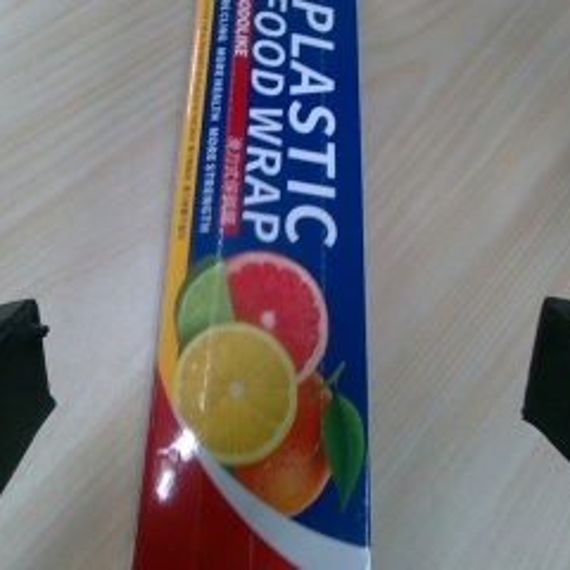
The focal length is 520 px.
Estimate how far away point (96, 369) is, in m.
0.17
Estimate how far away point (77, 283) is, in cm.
17.3
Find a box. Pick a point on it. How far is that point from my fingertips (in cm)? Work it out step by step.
Where the fingertips would meet: pixel (279, 319), depth ≈ 11.4 cm
Box: pixel (255, 485), depth ≈ 11.1 cm
Forward = object depth − fingertip depth = 11.1 − 11.4 = -0.3 cm
Right of the fingertips ≈ -0.5 cm
Down from the fingertips ≈ 3.6 cm
Straight-line distance = √(forward² + right² + down²) = √((-0.3)² + (-0.5)² + 3.6²) = 3.6 cm
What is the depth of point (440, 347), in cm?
19.0
